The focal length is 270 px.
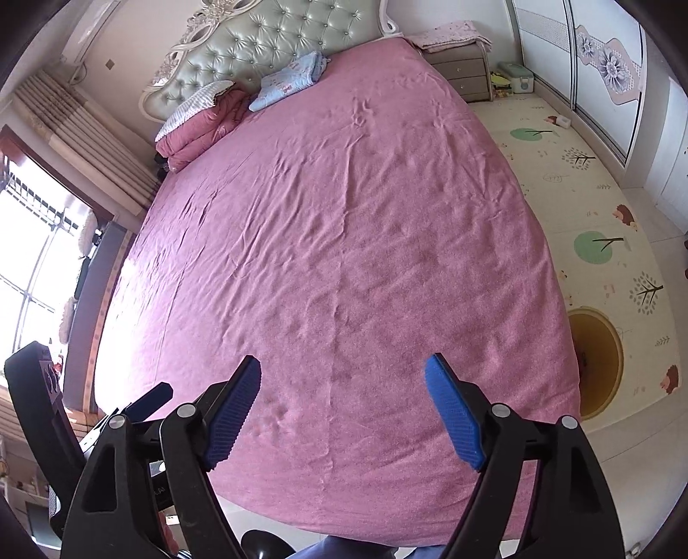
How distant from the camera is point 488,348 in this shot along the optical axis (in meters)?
0.335

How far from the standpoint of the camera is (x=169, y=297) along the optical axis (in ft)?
2.537

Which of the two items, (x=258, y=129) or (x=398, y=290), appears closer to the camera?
(x=398, y=290)

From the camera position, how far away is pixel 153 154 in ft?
6.071

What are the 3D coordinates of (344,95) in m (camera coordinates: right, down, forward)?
(0.007, -0.793, 0.870)

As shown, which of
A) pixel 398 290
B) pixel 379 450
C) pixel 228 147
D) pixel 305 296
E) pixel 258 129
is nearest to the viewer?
pixel 379 450

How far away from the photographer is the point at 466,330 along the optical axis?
14.06 inches

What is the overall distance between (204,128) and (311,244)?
136.1cm

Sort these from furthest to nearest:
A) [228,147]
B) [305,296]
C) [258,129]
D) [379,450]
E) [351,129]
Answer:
[228,147], [258,129], [351,129], [305,296], [379,450]

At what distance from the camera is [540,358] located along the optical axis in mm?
290

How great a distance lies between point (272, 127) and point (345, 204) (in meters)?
0.781

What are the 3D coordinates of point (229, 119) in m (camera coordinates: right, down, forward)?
(-0.708, -1.060, 1.295)

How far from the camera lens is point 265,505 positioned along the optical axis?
13.84 inches

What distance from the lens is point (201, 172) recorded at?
121.6cm

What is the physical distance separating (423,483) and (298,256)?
491mm

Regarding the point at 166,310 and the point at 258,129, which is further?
the point at 258,129

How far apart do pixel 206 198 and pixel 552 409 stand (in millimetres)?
1254

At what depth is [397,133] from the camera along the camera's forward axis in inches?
23.92

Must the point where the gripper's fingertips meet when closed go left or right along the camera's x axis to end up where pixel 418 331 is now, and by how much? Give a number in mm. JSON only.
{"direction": "right", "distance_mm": 114}

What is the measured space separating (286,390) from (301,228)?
0.362m

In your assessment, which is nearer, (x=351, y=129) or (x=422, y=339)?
(x=422, y=339)

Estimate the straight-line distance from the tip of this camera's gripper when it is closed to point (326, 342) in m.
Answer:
0.325

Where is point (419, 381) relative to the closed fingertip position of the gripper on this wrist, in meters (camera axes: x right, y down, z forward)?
(0.110, 0.097, 0.225)

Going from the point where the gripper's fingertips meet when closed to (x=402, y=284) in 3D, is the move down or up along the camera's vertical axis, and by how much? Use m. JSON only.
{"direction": "up", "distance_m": 0.044}

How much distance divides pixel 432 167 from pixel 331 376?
0.473 m

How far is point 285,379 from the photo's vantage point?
455 mm

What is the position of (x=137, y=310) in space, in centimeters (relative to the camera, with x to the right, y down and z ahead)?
(-88.9, 9.2, 89.3)
